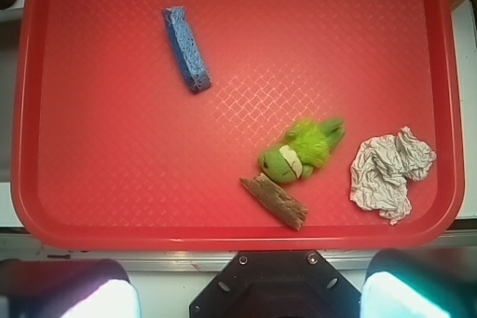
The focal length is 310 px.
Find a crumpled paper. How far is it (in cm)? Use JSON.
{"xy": [388, 171], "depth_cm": 26.7}
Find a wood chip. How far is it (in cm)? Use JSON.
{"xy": [274, 200], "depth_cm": 26.6}
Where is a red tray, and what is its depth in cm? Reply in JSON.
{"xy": [42, 207], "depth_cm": 28.1}
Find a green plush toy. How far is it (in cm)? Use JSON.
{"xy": [301, 149], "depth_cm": 24.8}
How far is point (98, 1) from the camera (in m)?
0.294
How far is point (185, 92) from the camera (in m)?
0.286
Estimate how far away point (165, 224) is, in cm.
27.9
